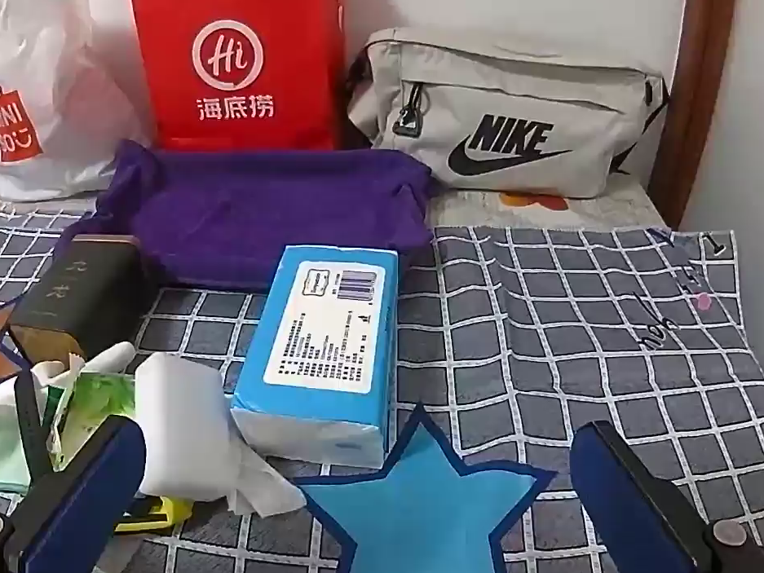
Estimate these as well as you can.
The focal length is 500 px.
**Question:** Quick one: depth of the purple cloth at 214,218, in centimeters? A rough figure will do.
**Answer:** 53 cm

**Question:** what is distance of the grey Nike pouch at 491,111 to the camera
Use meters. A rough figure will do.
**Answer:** 0.52 m

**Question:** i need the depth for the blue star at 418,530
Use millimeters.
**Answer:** 268 mm

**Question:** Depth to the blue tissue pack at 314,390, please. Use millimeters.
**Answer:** 287 mm

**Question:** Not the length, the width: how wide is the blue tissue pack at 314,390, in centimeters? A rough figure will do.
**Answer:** 9 cm

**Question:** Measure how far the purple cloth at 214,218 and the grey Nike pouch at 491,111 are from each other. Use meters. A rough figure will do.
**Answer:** 0.32 m

